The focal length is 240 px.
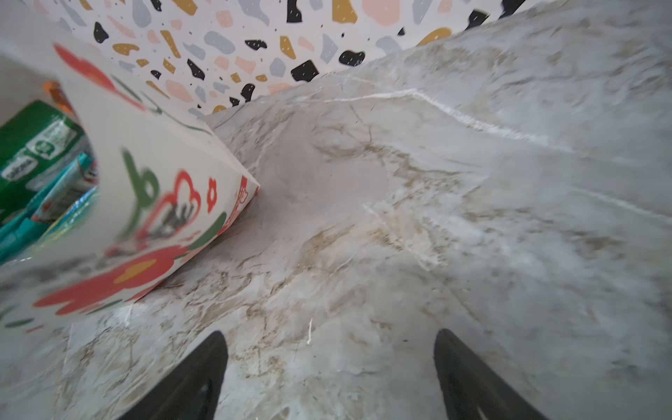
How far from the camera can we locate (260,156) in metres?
0.37

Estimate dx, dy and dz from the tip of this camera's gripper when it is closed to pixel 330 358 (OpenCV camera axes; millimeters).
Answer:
(1, 52, 77)

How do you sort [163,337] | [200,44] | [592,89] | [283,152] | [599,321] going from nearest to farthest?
[599,321]
[592,89]
[163,337]
[283,152]
[200,44]

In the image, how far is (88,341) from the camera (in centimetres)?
28.8

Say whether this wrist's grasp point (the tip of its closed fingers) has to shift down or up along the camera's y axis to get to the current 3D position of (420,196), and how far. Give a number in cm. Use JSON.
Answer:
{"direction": "up", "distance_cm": 6.2}

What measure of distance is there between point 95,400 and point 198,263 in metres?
0.15

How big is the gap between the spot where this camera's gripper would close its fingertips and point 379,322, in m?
0.09

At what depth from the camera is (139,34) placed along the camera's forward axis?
0.48m

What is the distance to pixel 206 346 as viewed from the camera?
83mm

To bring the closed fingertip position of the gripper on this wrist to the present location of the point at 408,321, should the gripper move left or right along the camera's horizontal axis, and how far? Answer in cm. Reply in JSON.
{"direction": "right", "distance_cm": 5.5}

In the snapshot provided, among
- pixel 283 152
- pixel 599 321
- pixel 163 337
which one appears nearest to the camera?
pixel 599 321

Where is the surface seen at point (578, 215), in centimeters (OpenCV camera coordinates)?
(16.8, 0.4, 15.9)

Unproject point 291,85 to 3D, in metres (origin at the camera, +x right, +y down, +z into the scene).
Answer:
(-0.086, -0.249, 0.506)

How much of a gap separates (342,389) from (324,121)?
30.5 centimetres

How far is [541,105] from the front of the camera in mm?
218

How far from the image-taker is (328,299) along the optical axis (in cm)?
19.7

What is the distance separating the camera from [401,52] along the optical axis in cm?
37.3

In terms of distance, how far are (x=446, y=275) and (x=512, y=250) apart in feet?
0.15

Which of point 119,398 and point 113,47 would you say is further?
point 113,47

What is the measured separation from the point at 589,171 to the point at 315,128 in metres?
0.29

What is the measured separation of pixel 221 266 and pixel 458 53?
1.294 feet

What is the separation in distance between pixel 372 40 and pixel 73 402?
0.60m

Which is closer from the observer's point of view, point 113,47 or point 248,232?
point 248,232

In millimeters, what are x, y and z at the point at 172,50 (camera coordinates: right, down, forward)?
(-335, -315, 495)

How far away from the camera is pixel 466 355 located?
0.08 meters

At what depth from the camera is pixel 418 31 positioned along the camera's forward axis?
382mm

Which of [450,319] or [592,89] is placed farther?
[592,89]
